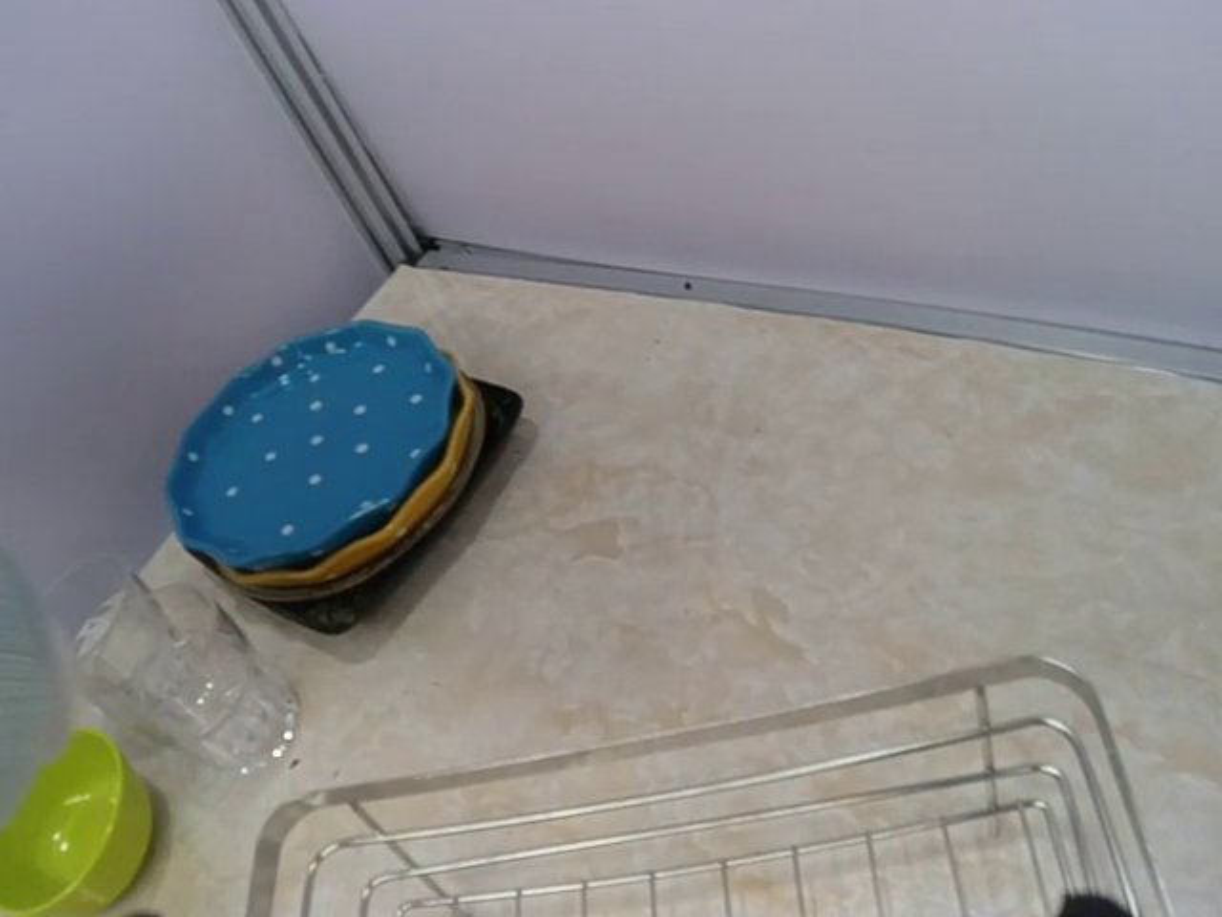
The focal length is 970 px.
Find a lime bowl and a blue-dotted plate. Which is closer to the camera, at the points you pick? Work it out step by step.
Lime bowl: pixel (73, 845), depth ≈ 51.4 cm
Blue-dotted plate: pixel (319, 438), depth ≈ 59.8 cm
Compare the depths: 51.4 < 59.8
Closer: lime bowl
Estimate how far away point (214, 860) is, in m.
0.485
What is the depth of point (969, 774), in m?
0.386
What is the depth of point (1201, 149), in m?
0.414
